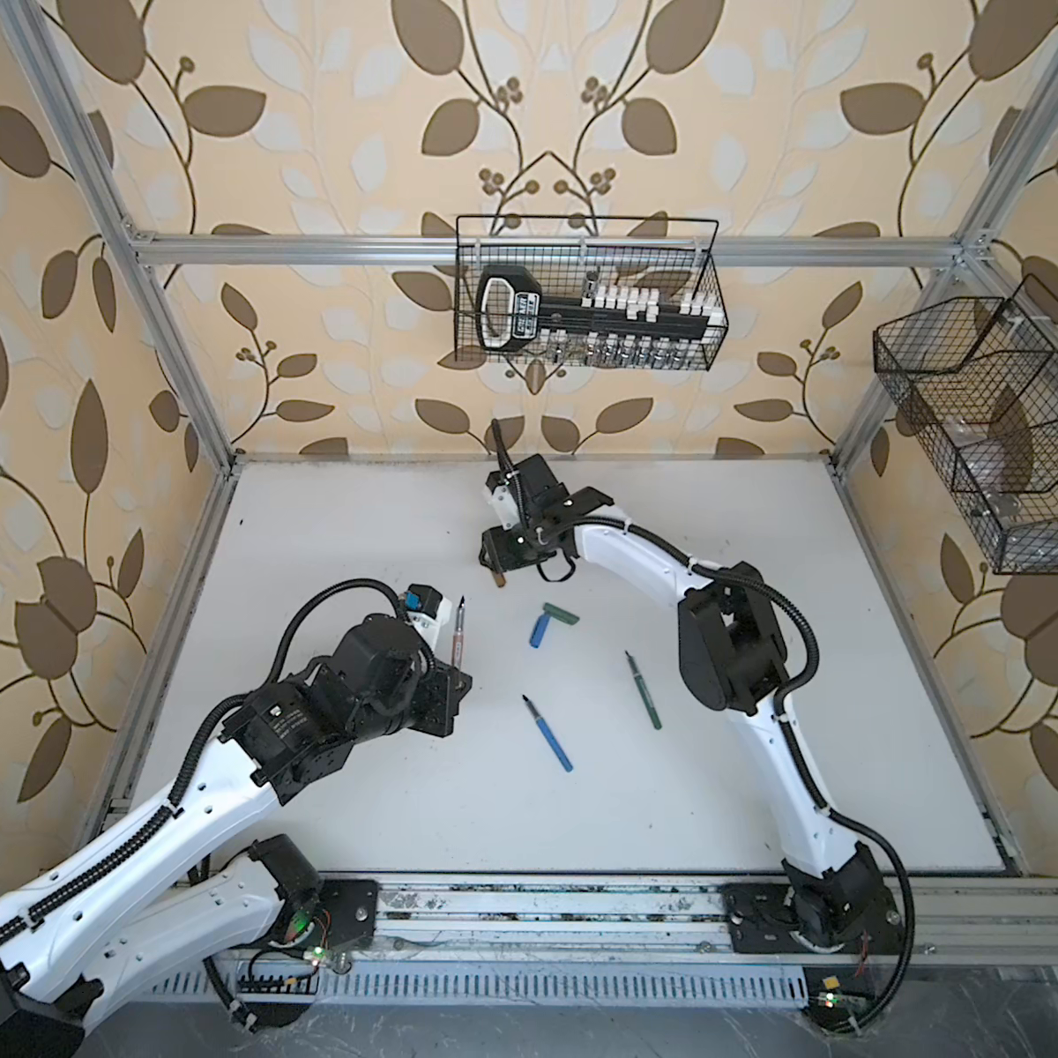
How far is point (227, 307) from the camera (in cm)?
102.5
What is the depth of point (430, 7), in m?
0.73
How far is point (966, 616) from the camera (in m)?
0.95
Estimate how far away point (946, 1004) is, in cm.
69.8
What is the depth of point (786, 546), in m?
1.10
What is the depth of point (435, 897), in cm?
76.8
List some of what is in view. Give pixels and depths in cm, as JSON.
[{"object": "aluminium base rail", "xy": [766, 924], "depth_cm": 74.2}, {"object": "aluminium frame back bar", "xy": [144, 249], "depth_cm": 93.0}, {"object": "black tool in basket", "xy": [513, 309], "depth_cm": 84.6}, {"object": "blue pen", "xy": [549, 734], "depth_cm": 88.9}, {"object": "green pen", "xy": [658, 724], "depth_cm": 89.9}]
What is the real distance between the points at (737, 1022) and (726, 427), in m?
0.89
